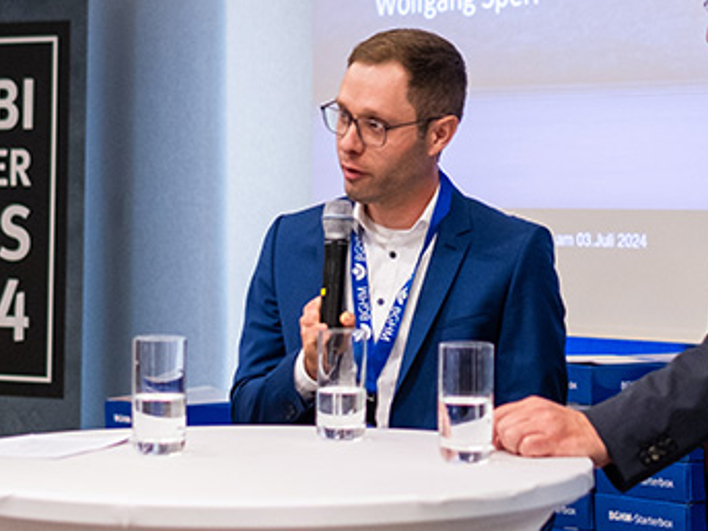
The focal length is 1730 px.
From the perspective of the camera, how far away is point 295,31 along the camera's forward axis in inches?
206

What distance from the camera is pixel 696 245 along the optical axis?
12.5 feet

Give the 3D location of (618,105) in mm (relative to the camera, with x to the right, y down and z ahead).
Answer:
(603, -364, 3954)

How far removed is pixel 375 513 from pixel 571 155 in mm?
2553

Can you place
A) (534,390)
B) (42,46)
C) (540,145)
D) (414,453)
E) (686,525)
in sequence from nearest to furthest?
(414,453), (534,390), (686,525), (540,145), (42,46)

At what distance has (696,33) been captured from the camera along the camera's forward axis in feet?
12.6

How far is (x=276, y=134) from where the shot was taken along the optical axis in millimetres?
5278

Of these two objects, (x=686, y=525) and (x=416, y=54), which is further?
(x=686, y=525)

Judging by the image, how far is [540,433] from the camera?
1991 mm

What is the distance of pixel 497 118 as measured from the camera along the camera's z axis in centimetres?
418

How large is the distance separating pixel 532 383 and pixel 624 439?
430 mm

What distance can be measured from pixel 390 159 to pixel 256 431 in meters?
0.50

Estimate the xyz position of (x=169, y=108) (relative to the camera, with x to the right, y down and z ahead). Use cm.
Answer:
(-59, -50, 551)

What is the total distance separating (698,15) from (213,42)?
199 centimetres

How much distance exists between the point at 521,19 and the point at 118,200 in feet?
6.43

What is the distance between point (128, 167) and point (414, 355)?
3.31m

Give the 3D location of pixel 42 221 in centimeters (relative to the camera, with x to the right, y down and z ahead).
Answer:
(-95, -13, 524)

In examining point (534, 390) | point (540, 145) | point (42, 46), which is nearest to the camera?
point (534, 390)

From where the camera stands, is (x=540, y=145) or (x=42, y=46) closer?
(x=540, y=145)

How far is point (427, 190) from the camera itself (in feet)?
8.48

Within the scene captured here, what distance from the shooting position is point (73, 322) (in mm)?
5195

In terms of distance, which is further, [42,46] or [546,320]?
[42,46]

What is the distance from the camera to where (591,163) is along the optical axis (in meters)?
4.01
